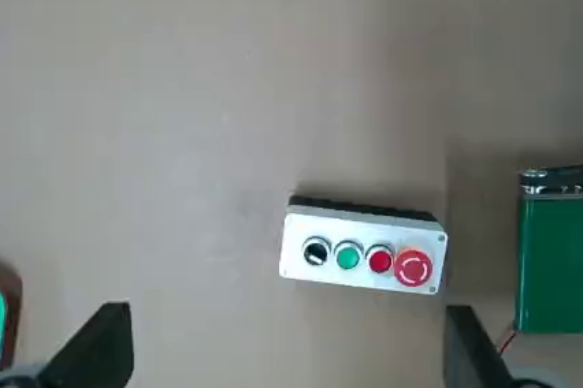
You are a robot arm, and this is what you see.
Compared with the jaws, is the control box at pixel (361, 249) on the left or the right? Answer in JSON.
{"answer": "right"}
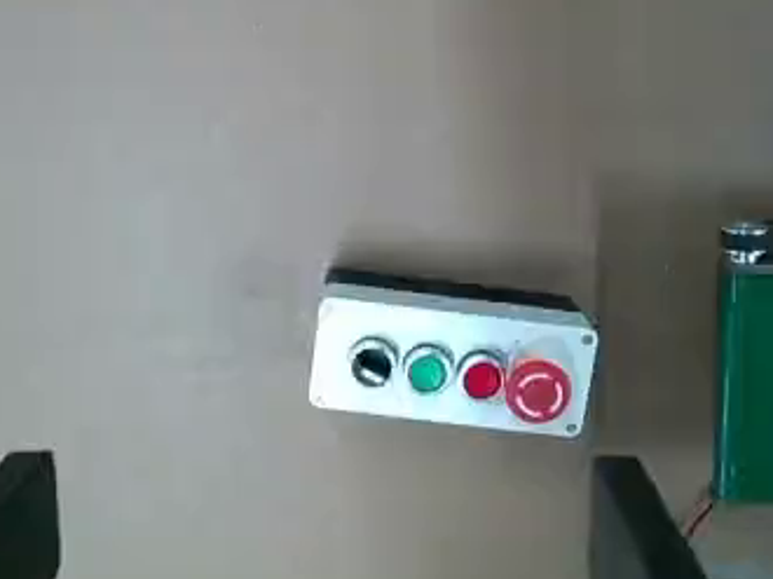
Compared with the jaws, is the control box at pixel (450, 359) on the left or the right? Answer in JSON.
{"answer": "right"}
